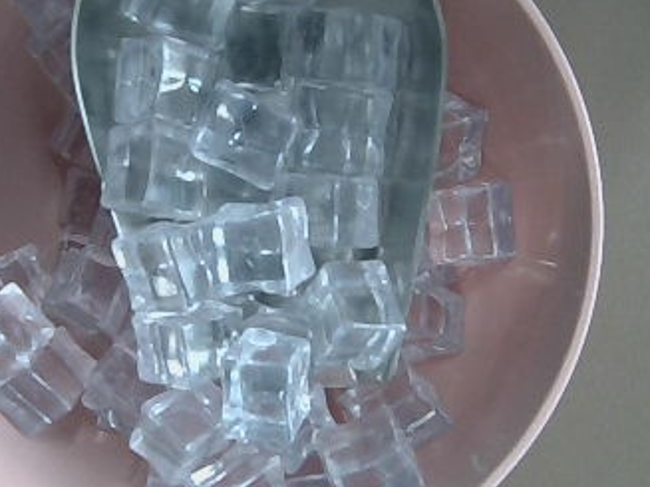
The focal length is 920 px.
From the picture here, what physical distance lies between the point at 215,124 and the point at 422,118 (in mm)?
56

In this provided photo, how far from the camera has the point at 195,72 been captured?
25.1 cm

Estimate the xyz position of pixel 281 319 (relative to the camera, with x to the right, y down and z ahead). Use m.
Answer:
(-0.012, 0.021, 0.254)

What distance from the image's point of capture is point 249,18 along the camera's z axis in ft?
0.825

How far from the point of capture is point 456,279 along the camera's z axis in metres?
0.303

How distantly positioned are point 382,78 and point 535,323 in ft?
0.273

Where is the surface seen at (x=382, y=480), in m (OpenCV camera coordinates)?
(0.016, 0.068, 0.265)

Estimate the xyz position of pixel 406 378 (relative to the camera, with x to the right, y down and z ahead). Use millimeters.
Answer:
(24, 41, 278)

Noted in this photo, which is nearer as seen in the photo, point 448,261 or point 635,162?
point 448,261

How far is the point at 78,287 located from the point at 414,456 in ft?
0.371

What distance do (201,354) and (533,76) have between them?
0.393 feet

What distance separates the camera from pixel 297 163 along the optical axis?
0.823ft

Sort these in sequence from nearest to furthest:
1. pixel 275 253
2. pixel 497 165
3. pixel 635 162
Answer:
pixel 275 253, pixel 497 165, pixel 635 162

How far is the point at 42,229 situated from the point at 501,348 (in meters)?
0.157

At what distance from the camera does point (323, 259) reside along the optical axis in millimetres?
254

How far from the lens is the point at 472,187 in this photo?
0.949 ft

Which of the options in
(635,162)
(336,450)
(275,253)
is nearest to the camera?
(275,253)

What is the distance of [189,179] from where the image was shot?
0.250 meters

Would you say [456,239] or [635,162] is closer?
[456,239]

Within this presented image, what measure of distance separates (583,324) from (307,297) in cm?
7.4

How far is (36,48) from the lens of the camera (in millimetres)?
278

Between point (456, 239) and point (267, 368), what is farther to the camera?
point (456, 239)

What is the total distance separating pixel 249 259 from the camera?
245 mm
